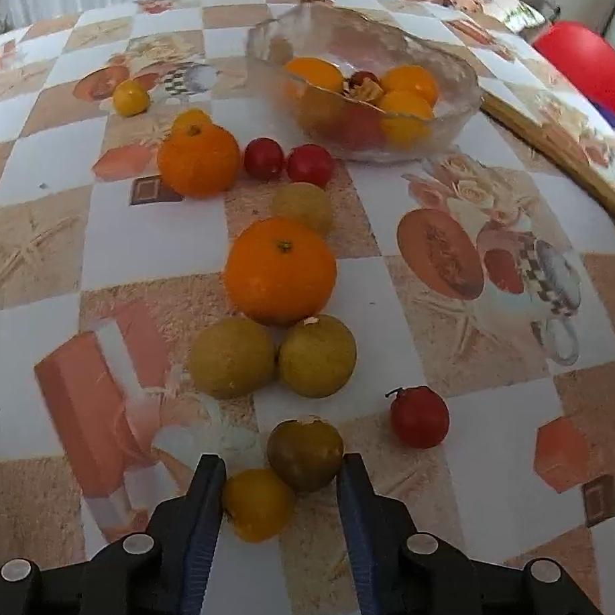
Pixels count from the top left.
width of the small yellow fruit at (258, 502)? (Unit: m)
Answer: 0.019 metres.
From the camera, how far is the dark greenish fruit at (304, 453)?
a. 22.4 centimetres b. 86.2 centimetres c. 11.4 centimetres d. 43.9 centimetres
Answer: c.
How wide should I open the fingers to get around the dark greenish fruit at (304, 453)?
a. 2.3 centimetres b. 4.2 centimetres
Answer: a.
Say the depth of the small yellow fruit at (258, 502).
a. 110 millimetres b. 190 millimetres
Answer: a.
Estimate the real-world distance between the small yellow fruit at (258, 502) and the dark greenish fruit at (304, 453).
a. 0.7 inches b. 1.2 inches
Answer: a.
